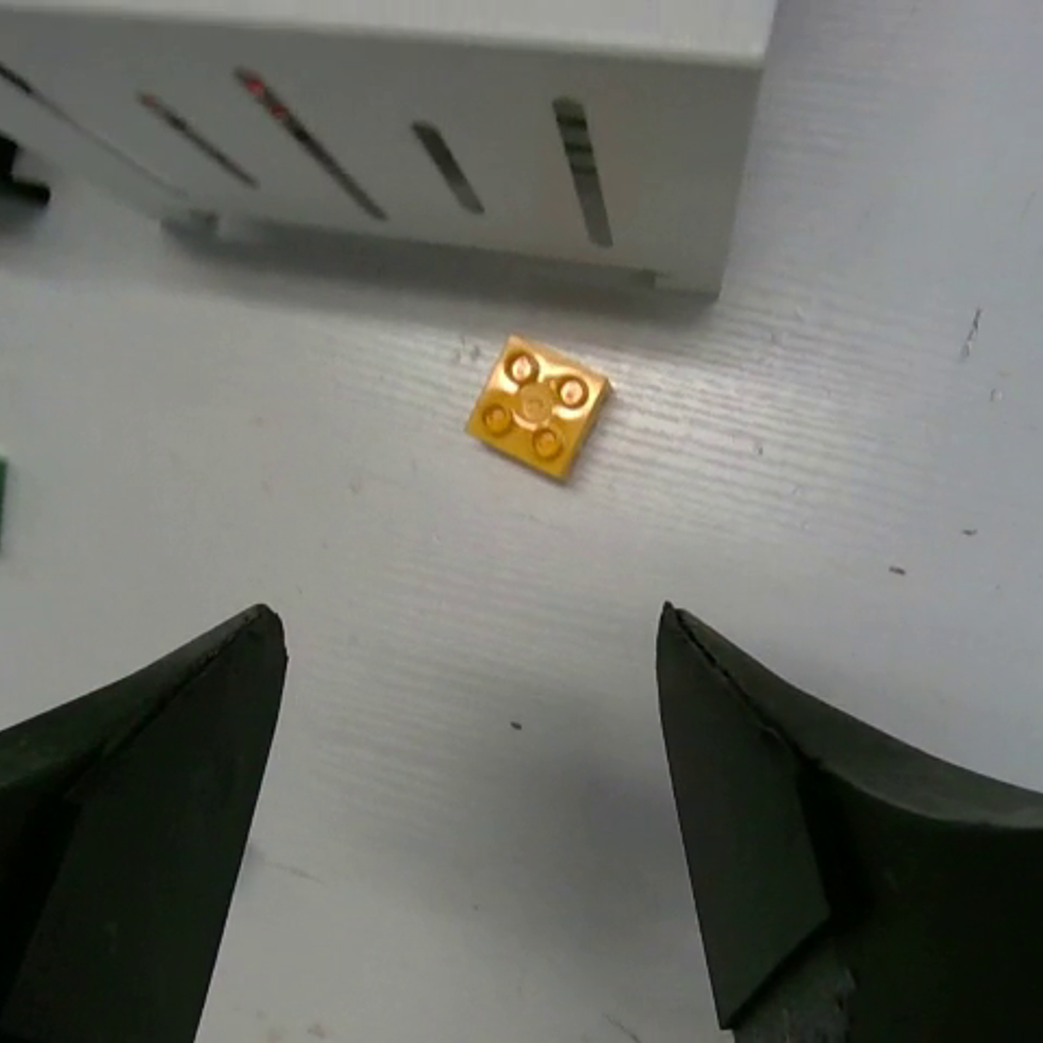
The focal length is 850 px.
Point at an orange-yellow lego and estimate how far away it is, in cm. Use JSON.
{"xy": [535, 413], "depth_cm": 24.3}
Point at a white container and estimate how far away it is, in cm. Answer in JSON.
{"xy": [544, 129], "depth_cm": 16.0}
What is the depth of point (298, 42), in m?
0.144
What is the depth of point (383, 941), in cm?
27.5
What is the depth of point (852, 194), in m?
0.243
